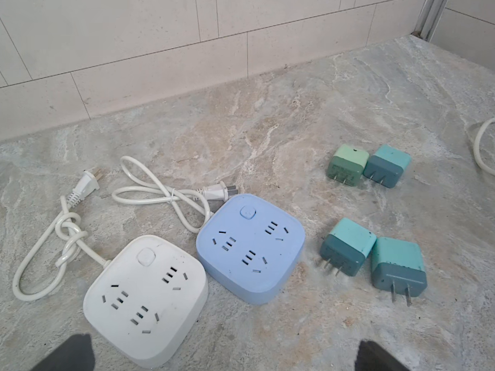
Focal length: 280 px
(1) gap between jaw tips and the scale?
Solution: Not visible
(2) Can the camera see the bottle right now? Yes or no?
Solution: No
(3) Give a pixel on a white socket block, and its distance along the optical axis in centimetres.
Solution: (x=146, y=298), 26.4 centimeters
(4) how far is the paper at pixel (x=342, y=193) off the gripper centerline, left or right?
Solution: No paper visible
